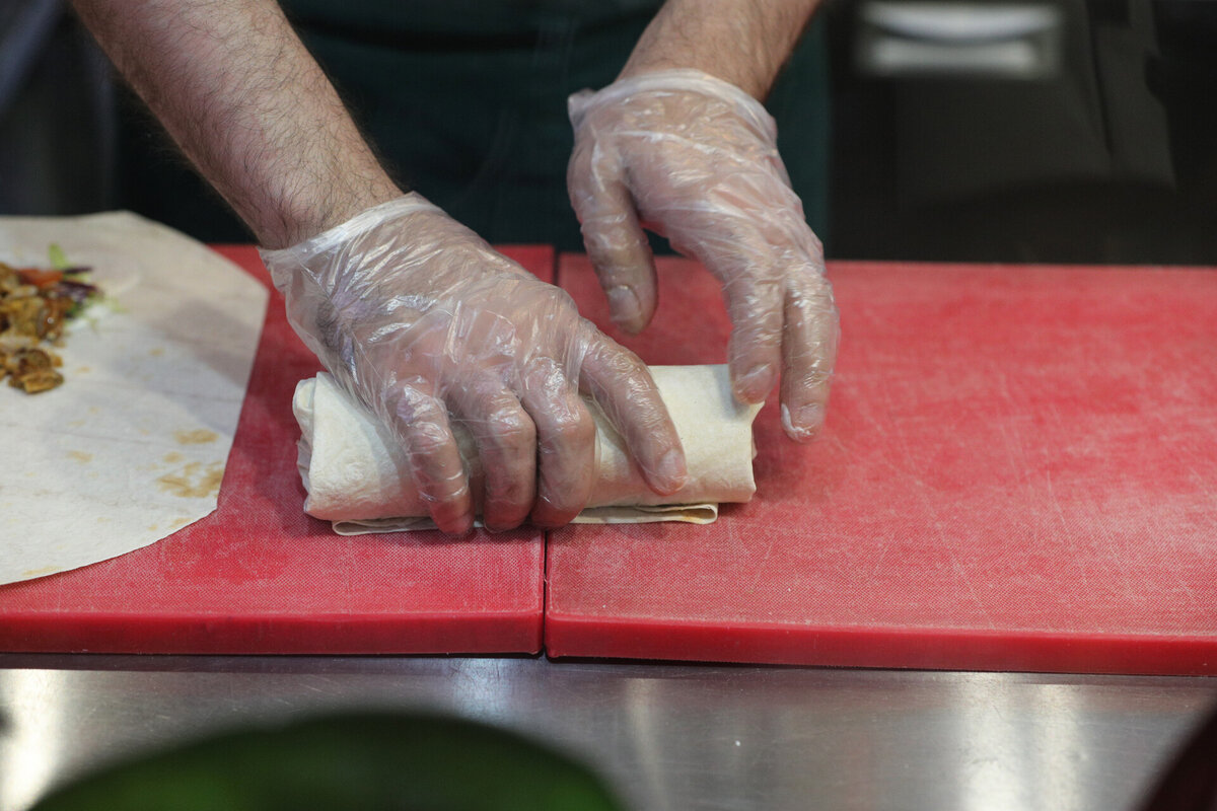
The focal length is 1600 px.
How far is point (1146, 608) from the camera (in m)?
0.62
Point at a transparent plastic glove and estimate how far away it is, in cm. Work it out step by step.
Location: (470, 366)
Edge pixels: (305, 242), (674, 490)
Size in pixels = sqrt((674 - 305)**2 + (490 - 242)**2) = 445 px
Real size ~ 17.5 cm
Depth = focal length * real size / size in pixels = 1600 * 17.5 / 445 = 62.9 cm
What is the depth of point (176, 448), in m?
0.69
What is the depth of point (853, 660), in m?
0.61
